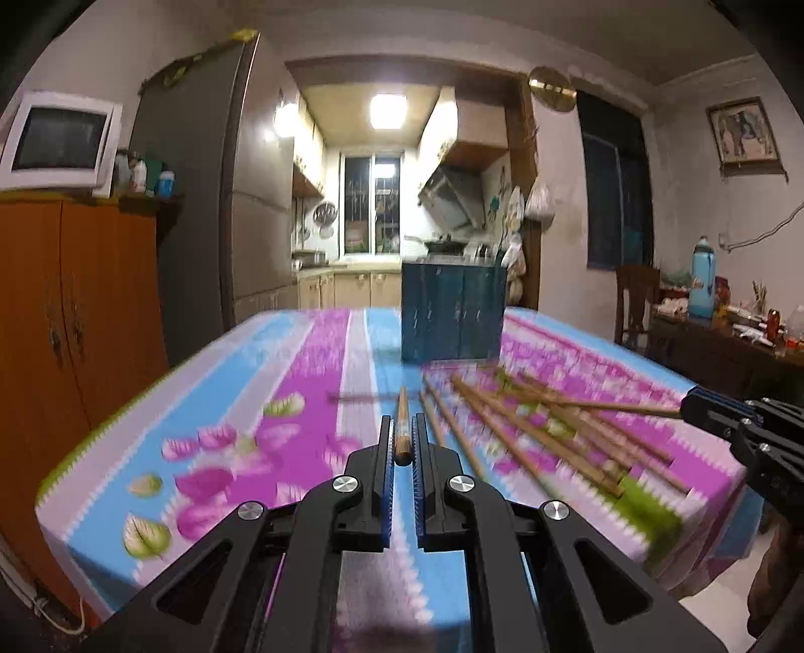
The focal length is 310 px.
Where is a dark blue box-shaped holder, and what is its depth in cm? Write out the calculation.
Location: (453, 312)
Endpoints: (450, 256), (456, 360)
Size in the image = √((456 - 450)² + (360 - 256)²) = 104 px
Actual size ≈ 14.0 cm
Distance = focal length · actual size / size in the image = 310 · 14.0 / 104 = 41.7 cm
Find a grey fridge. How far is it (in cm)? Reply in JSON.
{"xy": [216, 176], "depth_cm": 76.4}
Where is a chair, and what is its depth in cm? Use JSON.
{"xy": [636, 302], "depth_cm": 163.7}
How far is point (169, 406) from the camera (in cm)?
26.9
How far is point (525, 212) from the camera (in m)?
1.490
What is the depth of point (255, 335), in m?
0.564
